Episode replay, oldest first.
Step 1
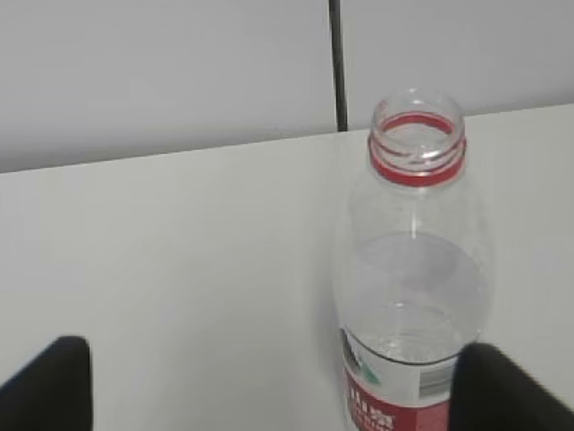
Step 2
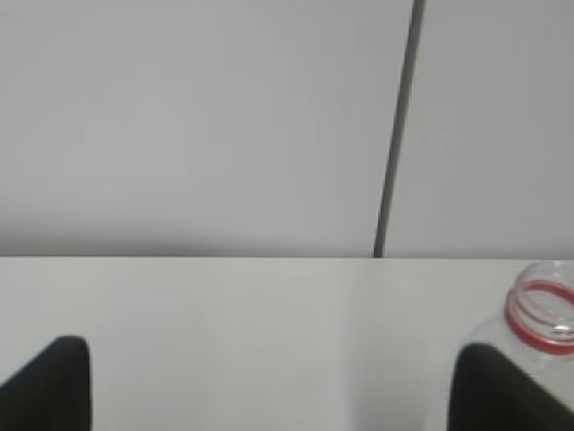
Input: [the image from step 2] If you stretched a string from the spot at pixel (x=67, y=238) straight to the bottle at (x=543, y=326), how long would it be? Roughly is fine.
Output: 443 millimeters.
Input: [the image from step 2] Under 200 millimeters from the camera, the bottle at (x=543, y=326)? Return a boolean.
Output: False
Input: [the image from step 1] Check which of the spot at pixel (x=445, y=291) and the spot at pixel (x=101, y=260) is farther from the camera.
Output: The spot at pixel (x=101, y=260).
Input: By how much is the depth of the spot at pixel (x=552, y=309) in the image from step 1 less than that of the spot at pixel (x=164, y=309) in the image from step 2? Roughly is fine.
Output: 116 millimeters.
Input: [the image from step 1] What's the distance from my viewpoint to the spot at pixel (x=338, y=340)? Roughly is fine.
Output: 416 millimeters.
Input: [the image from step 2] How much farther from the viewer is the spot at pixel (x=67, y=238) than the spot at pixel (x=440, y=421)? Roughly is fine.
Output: 289 millimeters.
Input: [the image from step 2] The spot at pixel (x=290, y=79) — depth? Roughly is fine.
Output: 480 millimeters.
